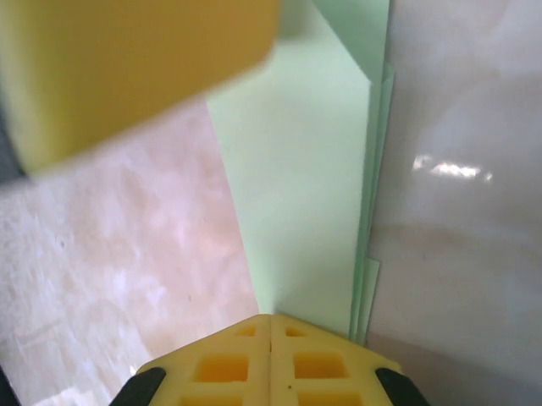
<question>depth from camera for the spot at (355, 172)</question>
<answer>70 millimetres.</answer>
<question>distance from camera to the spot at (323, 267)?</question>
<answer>About 79 millimetres from the camera.</answer>
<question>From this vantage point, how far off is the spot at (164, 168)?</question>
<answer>Somewhere near 122 millimetres.</answer>
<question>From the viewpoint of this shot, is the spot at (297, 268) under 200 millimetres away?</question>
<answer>yep</answer>
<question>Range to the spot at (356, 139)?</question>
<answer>Somewhere near 69 millimetres.</answer>
